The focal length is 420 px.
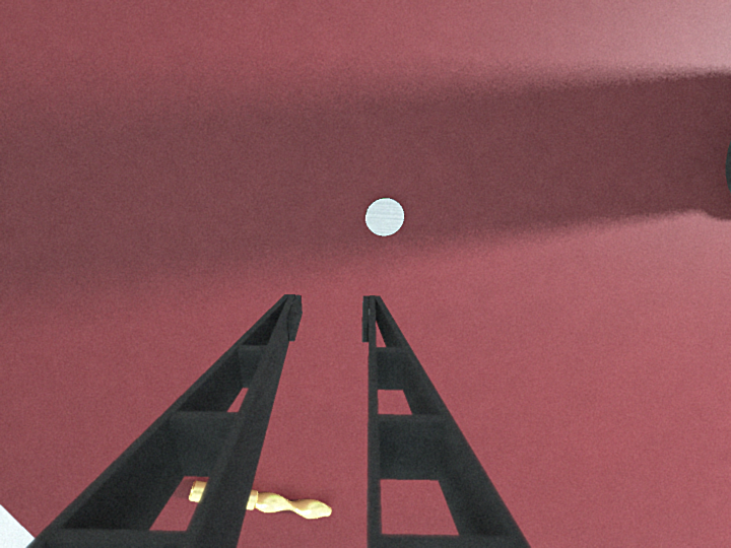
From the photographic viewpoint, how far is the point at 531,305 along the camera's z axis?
0.27m

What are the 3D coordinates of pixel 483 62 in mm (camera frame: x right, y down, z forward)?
(56, -101, 202)

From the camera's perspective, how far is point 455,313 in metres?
0.26

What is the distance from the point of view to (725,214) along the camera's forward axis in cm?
25.4

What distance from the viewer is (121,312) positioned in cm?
23.5

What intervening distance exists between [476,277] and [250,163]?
0.14 m

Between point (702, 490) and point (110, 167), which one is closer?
point (110, 167)

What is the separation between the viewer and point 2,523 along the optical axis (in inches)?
50.28

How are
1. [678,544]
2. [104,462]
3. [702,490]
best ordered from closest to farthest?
[104,462]
[702,490]
[678,544]

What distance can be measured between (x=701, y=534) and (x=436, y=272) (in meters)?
0.40

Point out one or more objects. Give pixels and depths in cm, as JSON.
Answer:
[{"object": "coin", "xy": [384, 216], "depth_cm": 22.7}]

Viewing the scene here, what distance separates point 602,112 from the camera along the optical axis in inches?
8.63

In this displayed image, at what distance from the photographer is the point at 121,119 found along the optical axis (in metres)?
0.20

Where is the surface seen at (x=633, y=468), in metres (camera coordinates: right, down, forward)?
(0.218, 0.158, 0.345)

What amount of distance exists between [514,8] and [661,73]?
8.6cm

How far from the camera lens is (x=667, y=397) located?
315mm

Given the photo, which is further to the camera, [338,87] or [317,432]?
[317,432]

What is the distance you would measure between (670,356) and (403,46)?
0.28m
